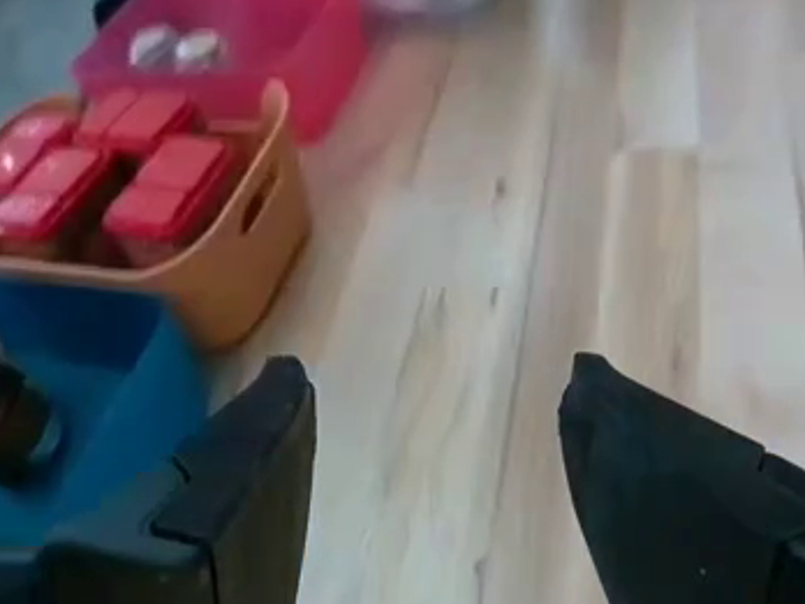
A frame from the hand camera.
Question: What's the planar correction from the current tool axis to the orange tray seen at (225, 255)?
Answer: Go 79 millimetres to the left and 64 millimetres down.

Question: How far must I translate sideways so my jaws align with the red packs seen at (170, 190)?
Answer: It's 106 millimetres to the left.

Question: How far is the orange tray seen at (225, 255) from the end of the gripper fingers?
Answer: Estimated at 268 millimetres.

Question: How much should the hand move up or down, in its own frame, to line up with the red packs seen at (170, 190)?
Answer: The TCP, moving up or down in the tool frame to center on the red packs seen at (170, 190), needs to go 35 millimetres down.

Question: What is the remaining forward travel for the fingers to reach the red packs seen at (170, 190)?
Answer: Approximately 261 millimetres.

